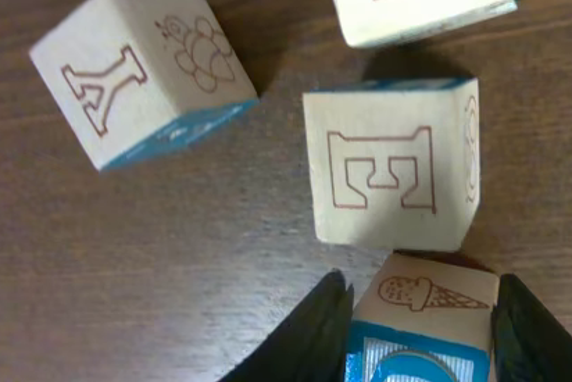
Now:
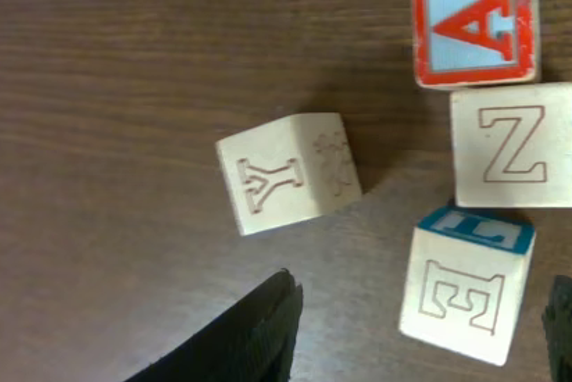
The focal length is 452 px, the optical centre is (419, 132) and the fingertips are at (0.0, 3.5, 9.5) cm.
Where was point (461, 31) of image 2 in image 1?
out of view
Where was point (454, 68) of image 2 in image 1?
out of view
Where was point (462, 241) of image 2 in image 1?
[365, 95]
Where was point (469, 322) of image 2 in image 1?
[401, 204]
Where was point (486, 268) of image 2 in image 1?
[404, 123]
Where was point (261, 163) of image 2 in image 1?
[89, 64]
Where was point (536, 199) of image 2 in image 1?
[449, 3]
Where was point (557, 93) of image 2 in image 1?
out of view
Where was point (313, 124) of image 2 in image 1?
[150, 1]
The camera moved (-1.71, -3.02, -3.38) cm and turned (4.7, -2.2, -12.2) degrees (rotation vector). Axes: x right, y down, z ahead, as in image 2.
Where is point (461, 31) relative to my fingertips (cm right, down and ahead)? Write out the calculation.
Same point in image 1: out of view, so can't triangulate
Depth ~ 11.3 cm
Right of the camera = (x - centre x) * depth / focal length = (461 - 419) * 11.3 / 452 = 1.1 cm
Down from the camera = (y - centre y) * depth / focal length = (31 - 132) * 11.3 / 452 = -2.5 cm
From the fingertips = (right, down, depth) - fingertips = (1.1, -2.5, 11.3) - (0.0, 3.5, 9.5) = (1.1, -6.0, 1.8) cm
Is that point where the fingertips would close? no
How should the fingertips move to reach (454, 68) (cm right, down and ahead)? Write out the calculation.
Same point in image 1: out of view, so can't triangulate
Depth ~ 11.5 cm
Right of the camera = (x - centre x) * depth / focal length = (454 - 419) * 11.5 / 452 = 0.9 cm
Down from the camera = (y - centre y) * depth / focal length = (68 - 132) * 11.5 / 452 = -1.6 cm
From the fingertips = (right, down, depth) - fingertips = (0.9, -1.6, 11.5) - (0.0, 3.5, 9.5) = (0.9, -5.1, 2.0) cm
Is that point where the fingertips would close? no
